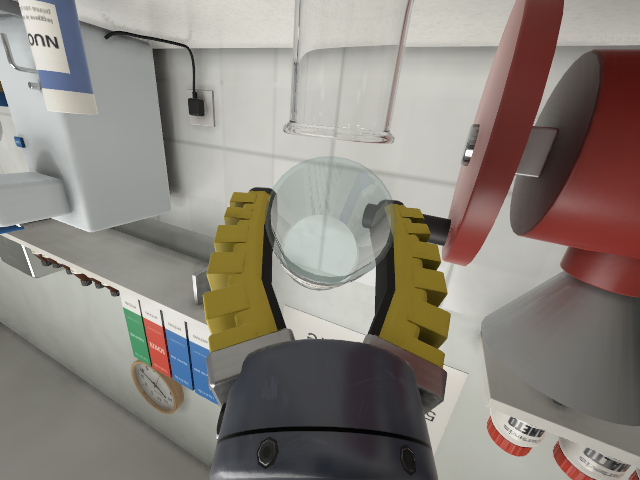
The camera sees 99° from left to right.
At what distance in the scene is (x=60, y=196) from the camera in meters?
0.586

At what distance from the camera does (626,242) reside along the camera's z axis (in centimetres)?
14.6

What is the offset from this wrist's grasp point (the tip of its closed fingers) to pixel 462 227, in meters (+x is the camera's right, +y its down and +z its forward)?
(0.073, -0.003, 0.022)

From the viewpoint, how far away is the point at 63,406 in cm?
159.0

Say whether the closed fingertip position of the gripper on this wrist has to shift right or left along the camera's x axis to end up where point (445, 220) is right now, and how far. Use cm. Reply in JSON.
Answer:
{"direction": "right", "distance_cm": 9.5}

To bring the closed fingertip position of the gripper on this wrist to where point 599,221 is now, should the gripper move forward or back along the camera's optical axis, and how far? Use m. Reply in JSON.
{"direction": "forward", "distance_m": 0.019}

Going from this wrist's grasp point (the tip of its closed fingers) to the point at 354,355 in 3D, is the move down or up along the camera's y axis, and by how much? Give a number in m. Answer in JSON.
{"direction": "down", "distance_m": 0.028}

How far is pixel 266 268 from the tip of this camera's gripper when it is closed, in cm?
3.9

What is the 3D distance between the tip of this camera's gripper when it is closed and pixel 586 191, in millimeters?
132

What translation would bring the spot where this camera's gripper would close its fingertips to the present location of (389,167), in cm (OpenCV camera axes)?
(14.0, -14.5, 43.7)

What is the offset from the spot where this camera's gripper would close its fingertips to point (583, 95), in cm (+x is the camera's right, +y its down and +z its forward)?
(13.5, -7.2, 2.0)

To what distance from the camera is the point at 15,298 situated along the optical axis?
5.911 feet

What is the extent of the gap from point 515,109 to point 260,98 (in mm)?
621

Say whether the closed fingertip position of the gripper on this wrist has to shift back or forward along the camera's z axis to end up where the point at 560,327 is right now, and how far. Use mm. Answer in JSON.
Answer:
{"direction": "forward", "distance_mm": 60}

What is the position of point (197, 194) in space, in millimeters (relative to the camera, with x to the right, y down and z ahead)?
(-364, -135, 808)

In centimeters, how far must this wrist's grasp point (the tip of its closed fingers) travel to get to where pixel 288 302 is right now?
70.9

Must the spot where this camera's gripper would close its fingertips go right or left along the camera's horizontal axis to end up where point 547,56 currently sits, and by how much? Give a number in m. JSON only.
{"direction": "right", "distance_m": 0.089}

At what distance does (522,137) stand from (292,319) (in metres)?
0.770

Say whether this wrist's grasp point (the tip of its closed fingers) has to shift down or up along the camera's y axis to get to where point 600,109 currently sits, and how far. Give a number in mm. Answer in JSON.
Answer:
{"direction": "up", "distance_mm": 57}

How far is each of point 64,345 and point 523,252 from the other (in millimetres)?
2393
